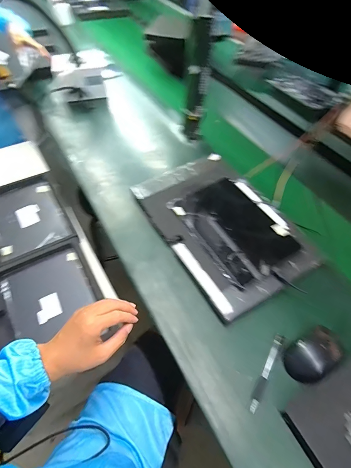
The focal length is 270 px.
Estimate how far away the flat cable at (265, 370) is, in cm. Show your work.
Endpoints: (281, 335), (250, 412)
Actual size ≈ 14.0 cm
Size in the image = sqrt((281 - 250)^2 + (412 - 335)^2) = 83 px
Depth = focal length * actual size / size in the image = 270 * 14.0 / 83 = 45.5 cm
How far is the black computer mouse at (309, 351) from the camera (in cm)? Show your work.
Endpoints: (287, 373), (338, 339)
Actual size ≈ 10.3 cm
Size in the image = sqrt((338 - 287)^2 + (373 - 339)^2) = 61 px
Depth = focal length * actual size / size in the image = 270 * 10.3 / 61 = 45.6 cm
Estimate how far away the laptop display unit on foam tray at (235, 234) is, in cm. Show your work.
Endpoints: (209, 183), (289, 284)
Actual size ≈ 28.6 cm
Size in the image = sqrt((289 - 209)^2 + (284 - 183)^2) = 129 px
Depth = focal length * actual size / size in the image = 270 * 28.6 / 129 = 59.9 cm
